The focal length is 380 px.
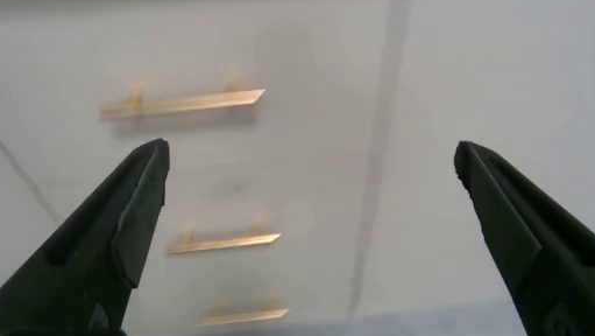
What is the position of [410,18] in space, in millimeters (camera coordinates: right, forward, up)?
(97, 325, 129)

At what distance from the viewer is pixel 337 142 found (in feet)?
1.359

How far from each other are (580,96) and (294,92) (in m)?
0.311

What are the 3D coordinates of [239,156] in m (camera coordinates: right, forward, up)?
(-0.064, 0.412, 0.012)

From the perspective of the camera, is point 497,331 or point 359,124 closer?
point 359,124

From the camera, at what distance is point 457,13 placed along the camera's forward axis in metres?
0.327

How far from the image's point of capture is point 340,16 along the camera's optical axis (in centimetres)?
31.8

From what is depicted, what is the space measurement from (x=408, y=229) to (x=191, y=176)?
0.305 metres

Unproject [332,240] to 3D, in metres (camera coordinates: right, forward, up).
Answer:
(0.048, 0.533, -0.102)

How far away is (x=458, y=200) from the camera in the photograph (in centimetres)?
50.7

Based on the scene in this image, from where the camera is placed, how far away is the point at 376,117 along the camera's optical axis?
395 millimetres

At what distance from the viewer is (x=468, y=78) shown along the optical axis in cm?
37.6

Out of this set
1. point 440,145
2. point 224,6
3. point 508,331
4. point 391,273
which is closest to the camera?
point 224,6

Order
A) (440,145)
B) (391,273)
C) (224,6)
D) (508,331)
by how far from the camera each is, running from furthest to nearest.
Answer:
1. (508,331)
2. (391,273)
3. (440,145)
4. (224,6)

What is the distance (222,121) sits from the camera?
0.380m

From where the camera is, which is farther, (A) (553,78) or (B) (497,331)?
(B) (497,331)

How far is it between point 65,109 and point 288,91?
21.0cm

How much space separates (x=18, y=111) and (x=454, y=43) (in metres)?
0.410

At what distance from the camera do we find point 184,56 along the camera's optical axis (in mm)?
323

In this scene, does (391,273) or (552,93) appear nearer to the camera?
(552,93)

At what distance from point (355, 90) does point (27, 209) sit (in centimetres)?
40.0

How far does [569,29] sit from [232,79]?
31.4 centimetres

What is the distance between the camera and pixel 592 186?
52.5 centimetres
